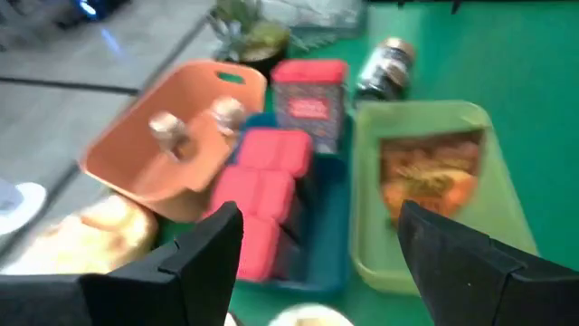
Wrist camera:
1. How far does the hand have to reach forward to get level with the pink boxes at (262, 185)? Use a full sentence.
Moving straight along its axis, the tool tip reaches the level of the pink boxes at (262, 185) after 135 millimeters.
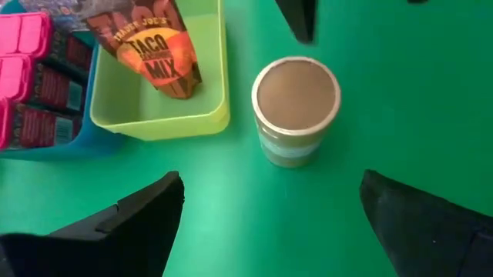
2. How far does the hand have to reach forward to get level with the yellow-green tray at (208, 122)? Use a full sentence.
Moving straight along its axis, the tool tip reaches the level of the yellow-green tray at (208, 122) after 134 millimeters.
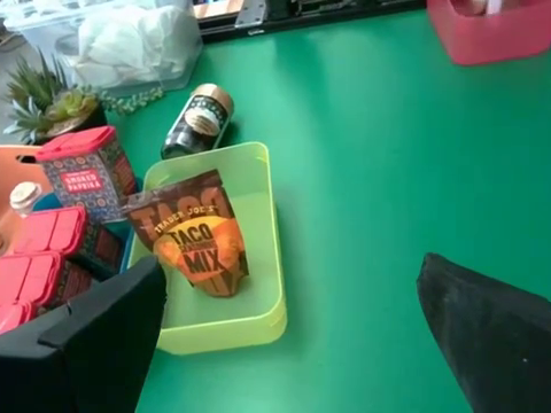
3. How far does the hand have to reach forward to get level with the brown taco-mix packet at (196, 234)? Use a full sentence.
Moving straight along its axis, the tool tip reaches the level of the brown taco-mix packet at (196, 234) after 177 millimeters.
